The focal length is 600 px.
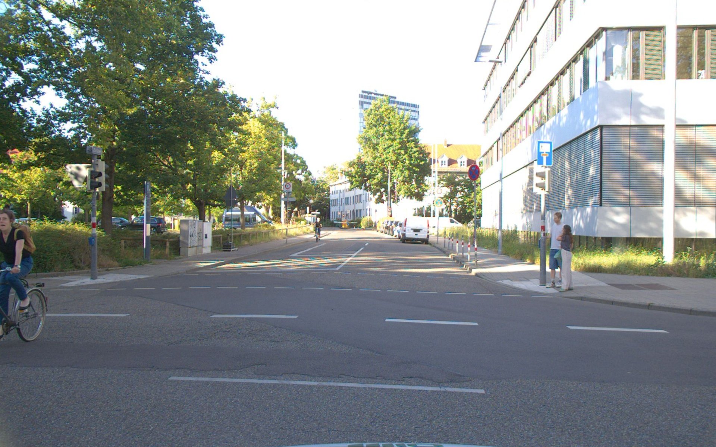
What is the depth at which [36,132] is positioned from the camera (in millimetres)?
25859

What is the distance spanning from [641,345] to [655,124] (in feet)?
61.4

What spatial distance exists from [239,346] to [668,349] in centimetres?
541

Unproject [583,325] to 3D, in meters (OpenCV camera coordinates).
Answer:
(3.44, 1.58, 9.41)

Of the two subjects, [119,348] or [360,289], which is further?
[360,289]

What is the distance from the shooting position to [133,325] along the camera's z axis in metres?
9.12

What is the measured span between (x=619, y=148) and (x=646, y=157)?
112 cm

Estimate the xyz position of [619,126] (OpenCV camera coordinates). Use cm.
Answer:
(1024, -358, 2410)

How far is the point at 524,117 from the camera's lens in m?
42.5

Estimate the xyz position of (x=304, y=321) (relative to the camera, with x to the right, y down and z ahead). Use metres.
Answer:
(-0.92, 1.50, 9.36)

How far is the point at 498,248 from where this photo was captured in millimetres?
29985

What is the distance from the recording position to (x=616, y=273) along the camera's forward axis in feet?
57.1

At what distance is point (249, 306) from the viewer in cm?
1112

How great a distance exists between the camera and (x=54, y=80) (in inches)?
898

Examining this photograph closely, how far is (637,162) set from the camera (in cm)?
2406

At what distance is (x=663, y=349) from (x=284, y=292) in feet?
26.2

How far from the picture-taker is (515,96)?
148 ft

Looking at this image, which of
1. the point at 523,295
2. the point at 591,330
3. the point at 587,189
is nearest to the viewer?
the point at 591,330

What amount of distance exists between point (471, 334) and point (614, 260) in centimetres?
1166

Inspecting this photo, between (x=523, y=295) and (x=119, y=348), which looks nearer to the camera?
(x=119, y=348)

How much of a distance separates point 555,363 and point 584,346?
41.2 inches

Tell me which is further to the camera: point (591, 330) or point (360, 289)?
point (360, 289)

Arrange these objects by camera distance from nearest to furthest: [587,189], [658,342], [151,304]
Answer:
1. [658,342]
2. [151,304]
3. [587,189]
